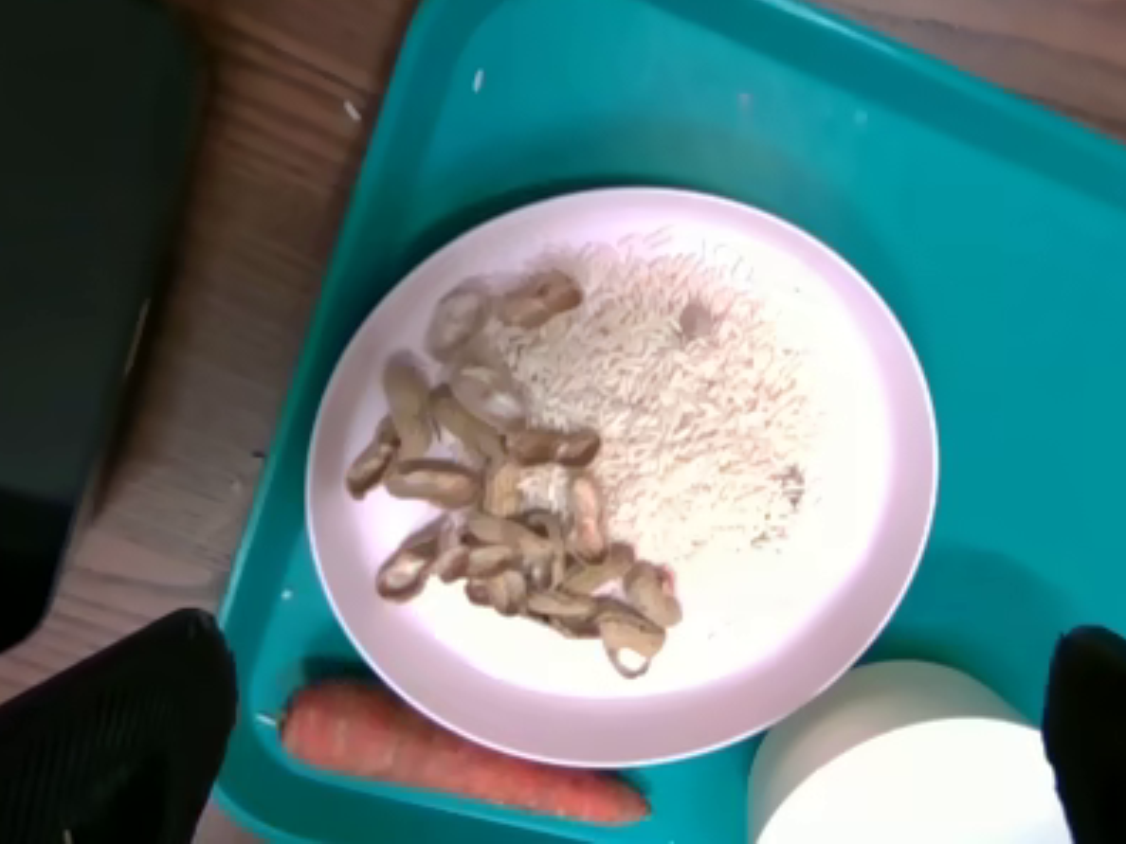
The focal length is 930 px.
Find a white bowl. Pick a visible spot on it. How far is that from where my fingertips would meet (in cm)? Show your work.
Where the fingertips would meet: at (632, 661), depth ~ 9.5 cm
White bowl: at (521, 689), depth ~ 29.7 cm
Ahead = object depth - fingertip depth = 29.7 - 9.5 = 20.2 cm
Right of the fingertips ~ -3.8 cm
Down from the fingertips ~ 8.1 cm
Straight-line distance = sqrt(ahead**2 + right**2 + down**2) = sqrt(20.2**2 + (-3.8)**2 + 8.1**2) = 22.1 cm
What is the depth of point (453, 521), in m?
0.281
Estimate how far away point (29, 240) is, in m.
0.251
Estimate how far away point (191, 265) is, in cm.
26.0
